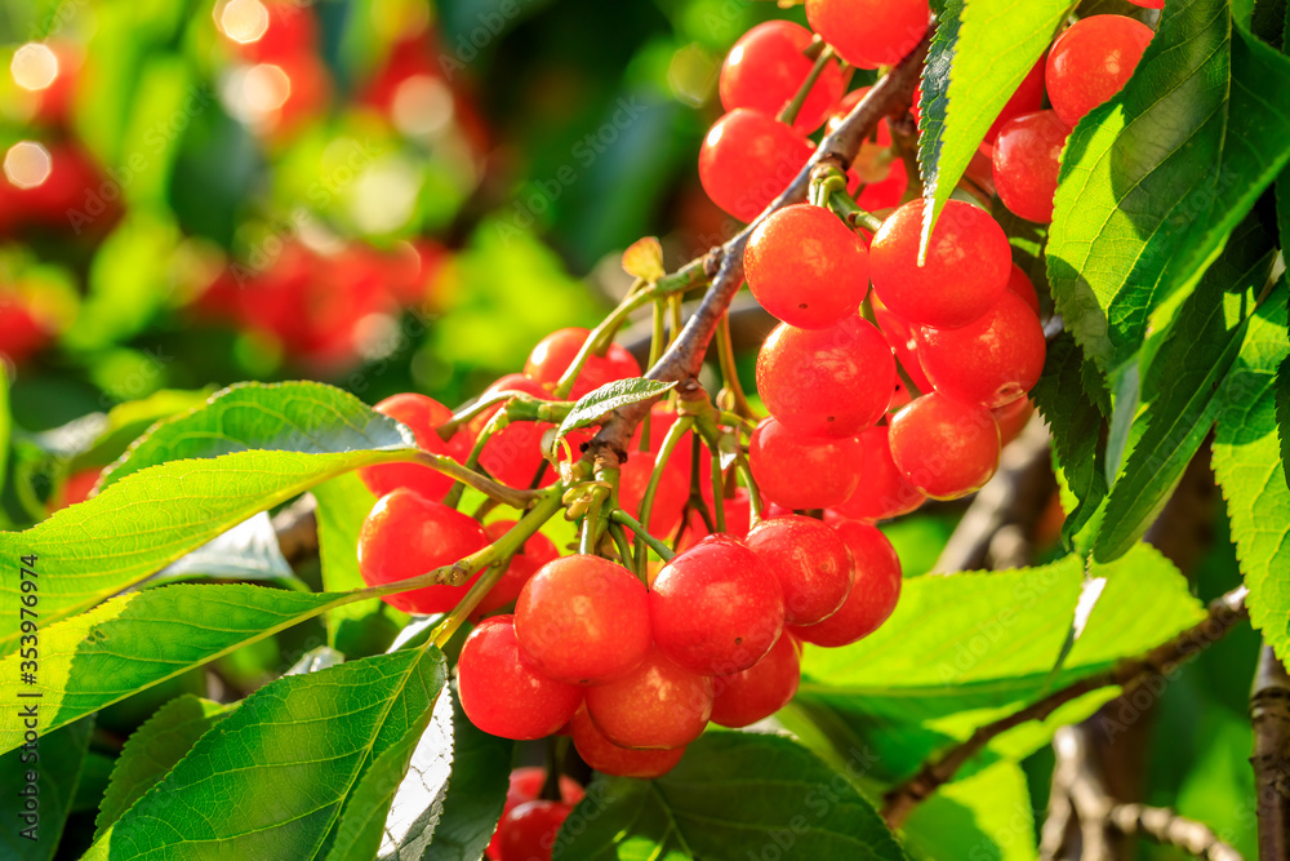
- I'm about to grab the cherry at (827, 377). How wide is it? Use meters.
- 0.019 meters
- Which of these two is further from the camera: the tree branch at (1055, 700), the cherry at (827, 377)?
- the tree branch
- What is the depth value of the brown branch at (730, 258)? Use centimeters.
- 26.9 centimeters
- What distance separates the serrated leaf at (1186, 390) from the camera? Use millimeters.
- 227 millimeters
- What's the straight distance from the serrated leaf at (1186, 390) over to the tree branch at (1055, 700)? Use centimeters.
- 10.6 centimeters
